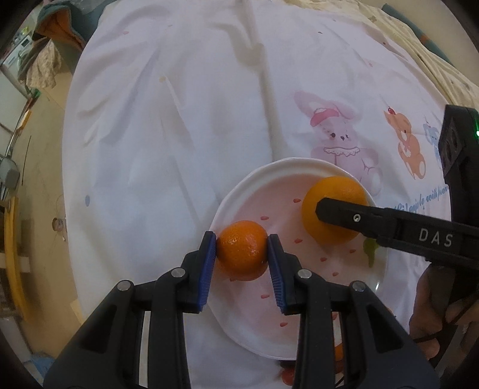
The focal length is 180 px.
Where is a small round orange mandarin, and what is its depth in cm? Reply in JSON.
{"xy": [242, 249], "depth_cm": 10.9}
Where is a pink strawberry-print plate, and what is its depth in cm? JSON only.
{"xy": [239, 191], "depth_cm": 15.4}
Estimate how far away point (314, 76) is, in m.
0.227
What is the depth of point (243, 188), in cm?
15.6
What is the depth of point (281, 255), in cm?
9.3
